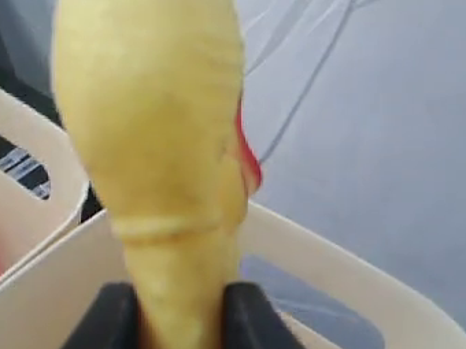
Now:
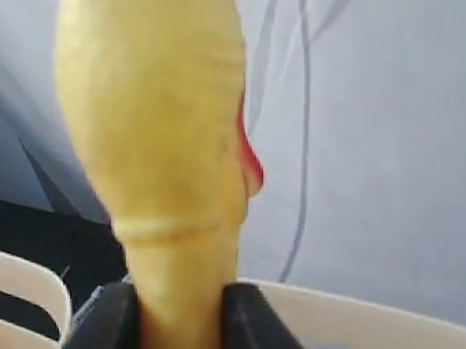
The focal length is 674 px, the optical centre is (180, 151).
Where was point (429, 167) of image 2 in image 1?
[403, 154]
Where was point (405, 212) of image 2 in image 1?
[361, 183]
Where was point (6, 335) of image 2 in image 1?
out of view
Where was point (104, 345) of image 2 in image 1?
on the gripper
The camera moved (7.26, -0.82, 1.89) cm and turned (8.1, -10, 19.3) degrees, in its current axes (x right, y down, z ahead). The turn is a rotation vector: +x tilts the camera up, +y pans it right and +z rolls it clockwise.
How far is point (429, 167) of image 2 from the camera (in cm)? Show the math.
In image 1: (403, 154)
Lens distortion: small
With the camera's turn undone = (403, 154) rotated by (-8.1, 10, -19.3) degrees = (545, 151)
Disparity in x = 545 - 429 = 116 px
Pixels from centre = 545 - 180 = 365 px
Depth = (focal length * move right - pixels from centre * move ahead) / disparity = (674 * 7.26 - 365 * 1.89) / 116 = (4893.24 - 689.85) / 116 = 4203.39 / 116 = 36.2 cm
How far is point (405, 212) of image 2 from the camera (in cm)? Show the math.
In image 1: (361, 183)
Lens distortion: small
With the camera's turn undone = (361, 183) rotated by (-8.1, 10, -19.3) degrees = (512, 196)
Disparity in x = 512 - 405 = 107 px
Pixels from centre = 512 - 180 = 332 px
Depth = (focal length * move right - pixels from centre * move ahead) / disparity = (674 * 7.26 - 332 * 1.89) / 107 = (4893.24 - 627.48) / 107 = 4265.76 / 107 = 39.9 cm
